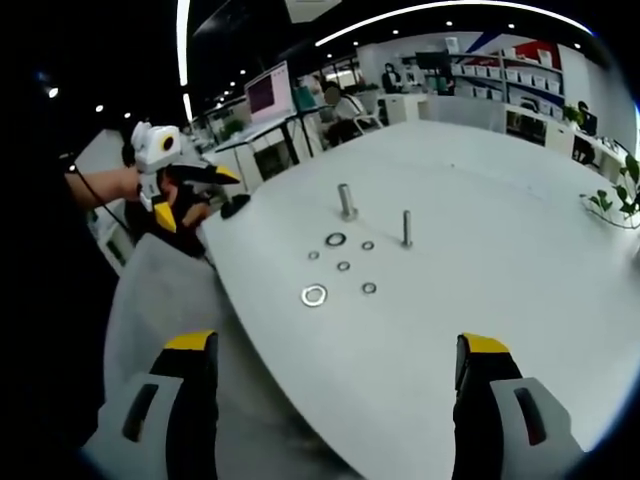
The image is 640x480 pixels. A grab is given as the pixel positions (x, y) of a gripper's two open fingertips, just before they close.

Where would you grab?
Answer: [[333, 200], [359, 201]]

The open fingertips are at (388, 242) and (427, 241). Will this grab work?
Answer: No

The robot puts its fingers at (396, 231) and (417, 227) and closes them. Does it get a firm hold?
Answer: Yes

